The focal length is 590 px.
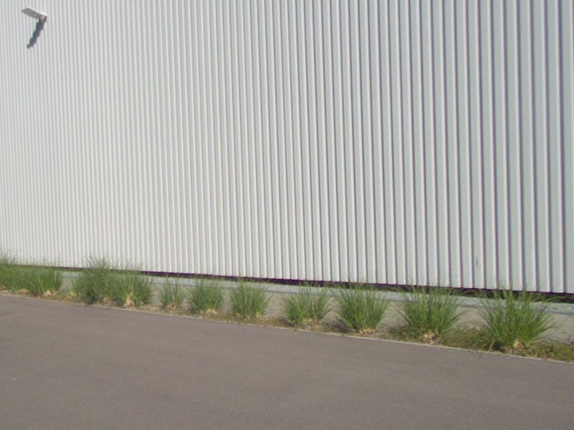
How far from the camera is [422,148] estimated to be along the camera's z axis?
8.78 m

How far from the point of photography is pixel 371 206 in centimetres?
914

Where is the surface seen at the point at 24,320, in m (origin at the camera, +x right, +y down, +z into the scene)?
(-3.76, 1.48, 7.92)

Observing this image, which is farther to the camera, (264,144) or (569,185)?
(264,144)

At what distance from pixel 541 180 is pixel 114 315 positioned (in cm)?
583

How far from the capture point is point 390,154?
8.99 metres

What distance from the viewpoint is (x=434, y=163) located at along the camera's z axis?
28.5 feet

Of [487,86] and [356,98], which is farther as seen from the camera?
[356,98]

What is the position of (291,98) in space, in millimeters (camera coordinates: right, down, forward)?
(41, -1853, 9850)

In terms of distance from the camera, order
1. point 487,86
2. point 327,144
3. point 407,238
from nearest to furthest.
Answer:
point 487,86 → point 407,238 → point 327,144

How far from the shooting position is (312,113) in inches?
379

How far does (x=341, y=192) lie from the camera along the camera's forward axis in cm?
941

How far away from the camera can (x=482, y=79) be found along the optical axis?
8.38 meters

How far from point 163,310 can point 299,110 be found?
381 centimetres

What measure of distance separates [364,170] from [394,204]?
669 mm

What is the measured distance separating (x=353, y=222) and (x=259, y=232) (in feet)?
5.68

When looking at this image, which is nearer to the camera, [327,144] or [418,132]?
[418,132]

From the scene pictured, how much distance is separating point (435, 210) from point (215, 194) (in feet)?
12.7

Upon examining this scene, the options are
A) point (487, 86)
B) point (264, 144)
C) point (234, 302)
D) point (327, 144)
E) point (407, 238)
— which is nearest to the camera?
point (234, 302)

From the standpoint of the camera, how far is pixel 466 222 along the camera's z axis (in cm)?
850

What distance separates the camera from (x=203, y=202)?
10838mm

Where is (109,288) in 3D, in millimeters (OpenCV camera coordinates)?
(-2737, 1115, 8778)

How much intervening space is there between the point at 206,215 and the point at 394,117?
378cm
